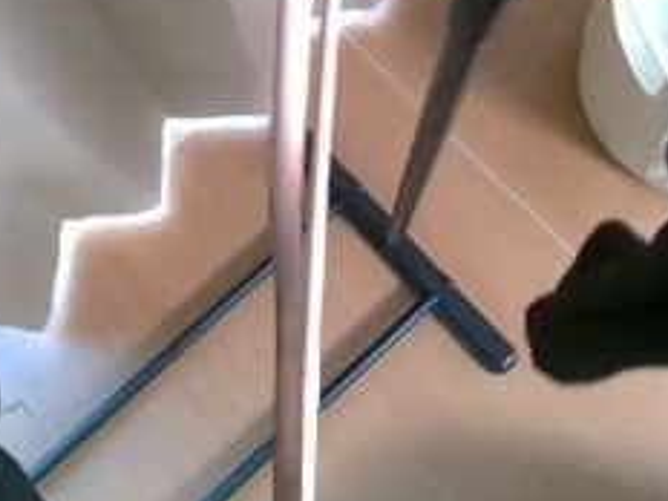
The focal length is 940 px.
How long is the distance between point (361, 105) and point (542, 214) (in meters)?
0.261

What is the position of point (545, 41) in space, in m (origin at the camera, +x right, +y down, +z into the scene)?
(0.267, -0.269, 1.183)

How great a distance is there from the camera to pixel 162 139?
3.682ft

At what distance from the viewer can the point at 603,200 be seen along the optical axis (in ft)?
3.754

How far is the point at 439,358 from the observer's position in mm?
1117

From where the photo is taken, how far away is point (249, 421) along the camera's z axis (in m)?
1.120

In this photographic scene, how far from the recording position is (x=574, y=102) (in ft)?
3.831

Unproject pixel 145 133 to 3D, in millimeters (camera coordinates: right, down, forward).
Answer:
(-214, -135, 1040)

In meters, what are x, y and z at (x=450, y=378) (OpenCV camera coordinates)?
(0.132, 0.142, 1.114)

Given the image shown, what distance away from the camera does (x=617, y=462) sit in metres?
1.096

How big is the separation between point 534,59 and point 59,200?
0.611 metres

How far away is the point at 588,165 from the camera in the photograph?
115.2 cm

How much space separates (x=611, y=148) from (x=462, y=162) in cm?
17.6

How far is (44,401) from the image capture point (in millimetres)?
1126

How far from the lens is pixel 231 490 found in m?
1.099

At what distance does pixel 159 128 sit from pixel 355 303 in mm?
316
